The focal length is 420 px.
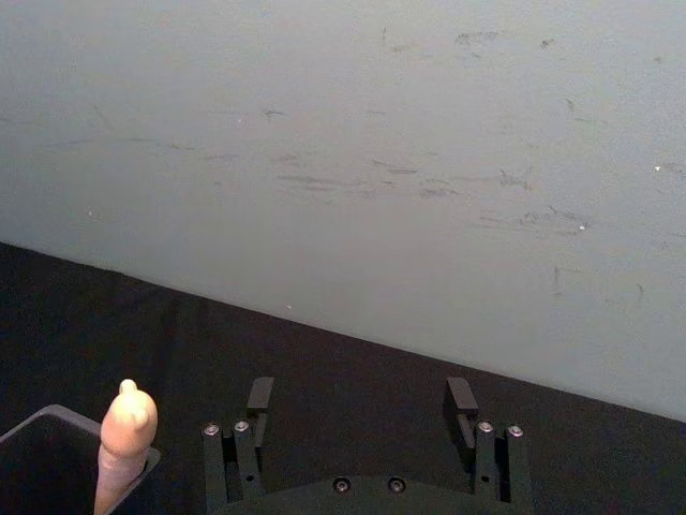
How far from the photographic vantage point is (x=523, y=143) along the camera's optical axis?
0.323 m

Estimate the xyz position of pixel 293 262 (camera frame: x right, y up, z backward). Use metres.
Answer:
(-0.050, -0.005, -0.448)

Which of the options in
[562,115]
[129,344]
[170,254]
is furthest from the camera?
[170,254]

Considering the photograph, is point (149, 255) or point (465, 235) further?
point (149, 255)

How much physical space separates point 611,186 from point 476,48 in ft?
0.471

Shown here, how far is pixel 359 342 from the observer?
42.7cm

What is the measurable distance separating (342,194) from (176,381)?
22.8 cm

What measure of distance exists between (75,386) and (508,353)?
1.291 ft

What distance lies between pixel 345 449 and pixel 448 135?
26.2cm

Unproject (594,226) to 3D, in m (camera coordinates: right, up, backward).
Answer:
(0.198, 0.024, -0.328)

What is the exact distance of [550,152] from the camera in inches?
12.55

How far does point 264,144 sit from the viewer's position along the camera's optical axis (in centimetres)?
40.6

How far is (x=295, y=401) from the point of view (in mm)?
365

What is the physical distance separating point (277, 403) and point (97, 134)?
37.0 centimetres

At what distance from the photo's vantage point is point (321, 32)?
1.134 ft

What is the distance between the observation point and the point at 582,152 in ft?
1.020

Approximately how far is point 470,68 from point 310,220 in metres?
0.196

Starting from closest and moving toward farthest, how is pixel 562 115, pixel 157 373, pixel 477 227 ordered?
pixel 562 115 < pixel 477 227 < pixel 157 373

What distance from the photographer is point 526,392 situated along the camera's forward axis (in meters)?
0.375

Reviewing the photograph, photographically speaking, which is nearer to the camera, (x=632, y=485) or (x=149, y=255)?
(x=632, y=485)

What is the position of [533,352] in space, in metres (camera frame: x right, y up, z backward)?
(0.177, -0.087, -0.386)

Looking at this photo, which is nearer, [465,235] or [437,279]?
[465,235]

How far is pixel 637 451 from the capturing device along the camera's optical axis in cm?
32.8
